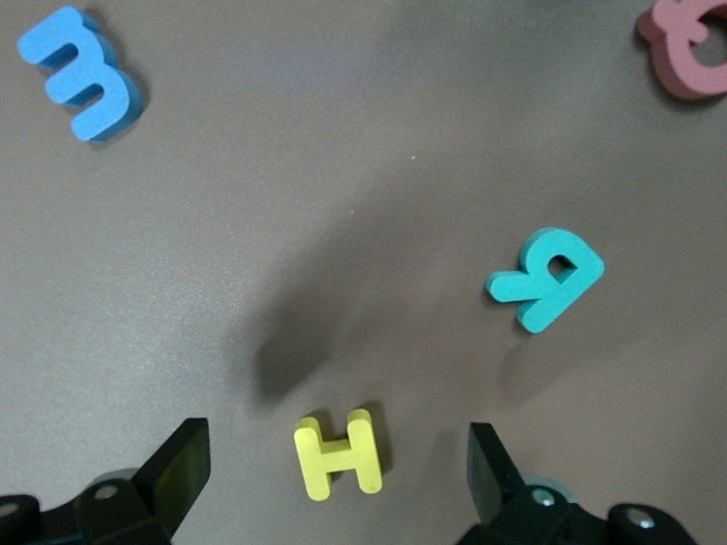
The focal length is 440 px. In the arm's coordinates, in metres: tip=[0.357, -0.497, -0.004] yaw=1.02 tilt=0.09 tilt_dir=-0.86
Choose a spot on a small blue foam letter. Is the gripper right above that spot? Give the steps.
Small blue foam letter: pixel (546, 294)
Where the gripper would land: (339, 442)
Offset right in the image ≈ 0.074 m
Offset up in the image ≈ 0.056 m
Image right, in the arm's axes = (cos(yaw), sin(yaw)) = (cos(1.02), sin(1.02)) = (0.523, 0.852)
Image up, in the arm's axes = (-sin(yaw), cos(yaw)) = (-0.852, 0.523)
Move = offset right × image right + offset up × image up = 0.074 × (0.523, 0.852) + 0.056 × (-0.852, 0.523) = (-0.009, 0.092) m
Goal = tip + move = (0.357, -0.497) + (-0.009, 0.092) = (0.348, -0.405) m
Length of the move = √((-0.009)² + 0.092²) = 0.092 m
Lined up (within 0.02 m)? 0.092 ≥ 0.02, so no
